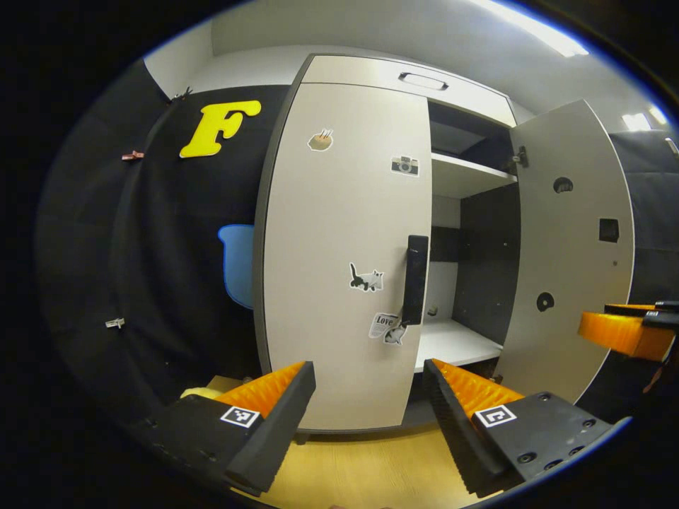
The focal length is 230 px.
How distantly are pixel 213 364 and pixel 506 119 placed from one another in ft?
4.36

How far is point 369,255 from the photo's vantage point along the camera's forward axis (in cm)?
33.8

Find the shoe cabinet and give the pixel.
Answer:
(411, 71)

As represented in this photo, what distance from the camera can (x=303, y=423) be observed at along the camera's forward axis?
360 millimetres

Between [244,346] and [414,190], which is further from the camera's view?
[244,346]

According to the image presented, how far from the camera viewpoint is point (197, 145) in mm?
649

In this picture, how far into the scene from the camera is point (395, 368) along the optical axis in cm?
35.5

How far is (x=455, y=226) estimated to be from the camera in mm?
649

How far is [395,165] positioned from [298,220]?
183 millimetres

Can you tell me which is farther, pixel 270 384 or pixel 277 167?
pixel 277 167

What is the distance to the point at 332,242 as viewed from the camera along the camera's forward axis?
1.093ft

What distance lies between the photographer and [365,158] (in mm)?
331

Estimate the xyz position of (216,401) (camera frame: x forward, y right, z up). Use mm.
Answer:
(75, -63, -79)

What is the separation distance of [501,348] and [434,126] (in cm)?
65.9

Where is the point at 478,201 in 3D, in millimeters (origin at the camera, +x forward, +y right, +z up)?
(542, 392, 175)

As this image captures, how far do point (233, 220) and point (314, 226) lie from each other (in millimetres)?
491

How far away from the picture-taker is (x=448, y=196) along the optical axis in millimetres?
635
